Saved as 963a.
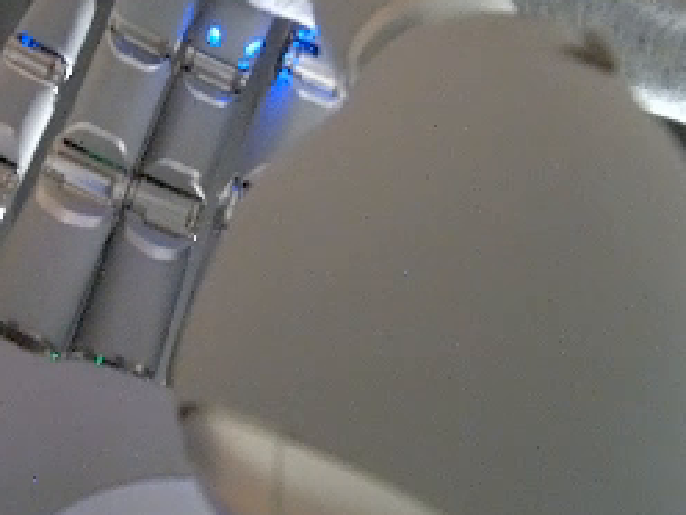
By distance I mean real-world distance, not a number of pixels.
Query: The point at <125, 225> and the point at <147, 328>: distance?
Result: 1.8 centimetres
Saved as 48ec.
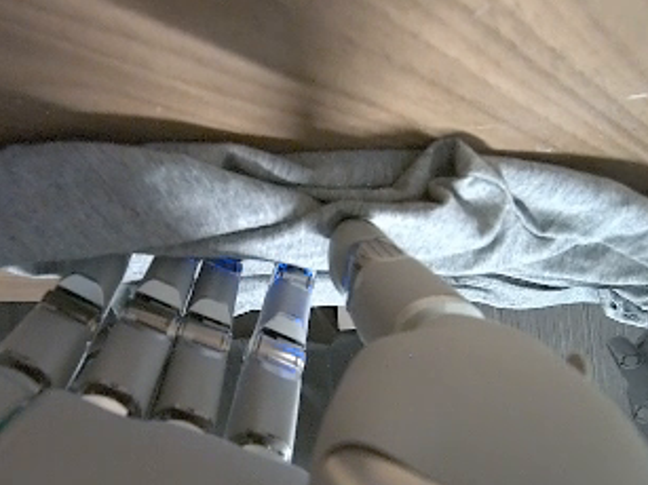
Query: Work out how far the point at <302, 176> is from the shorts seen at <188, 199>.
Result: 3.6 centimetres
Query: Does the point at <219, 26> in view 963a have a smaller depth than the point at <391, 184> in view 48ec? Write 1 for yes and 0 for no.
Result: 1
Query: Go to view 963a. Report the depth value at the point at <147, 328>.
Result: 10.7 centimetres
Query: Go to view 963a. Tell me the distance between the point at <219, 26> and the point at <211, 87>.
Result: 1.2 centimetres
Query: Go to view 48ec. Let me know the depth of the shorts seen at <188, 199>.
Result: 10.7 centimetres
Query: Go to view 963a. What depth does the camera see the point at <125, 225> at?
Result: 10.7 centimetres
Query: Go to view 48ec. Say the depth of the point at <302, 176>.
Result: 13.1 centimetres
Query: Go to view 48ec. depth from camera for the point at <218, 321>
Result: 11.7 centimetres
